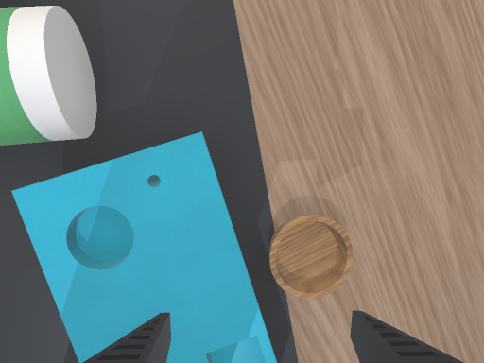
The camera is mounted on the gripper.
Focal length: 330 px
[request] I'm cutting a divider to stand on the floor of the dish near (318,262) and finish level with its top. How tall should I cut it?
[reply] approximately 1.2 centimeters
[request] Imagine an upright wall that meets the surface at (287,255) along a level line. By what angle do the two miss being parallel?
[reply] approximately 90°
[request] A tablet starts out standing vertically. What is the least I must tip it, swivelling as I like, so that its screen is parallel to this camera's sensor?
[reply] approximately 82°
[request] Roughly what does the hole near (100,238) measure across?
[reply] approximately 3.1 centimeters
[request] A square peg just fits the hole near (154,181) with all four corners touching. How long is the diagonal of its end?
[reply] approximately 0.6 centimeters
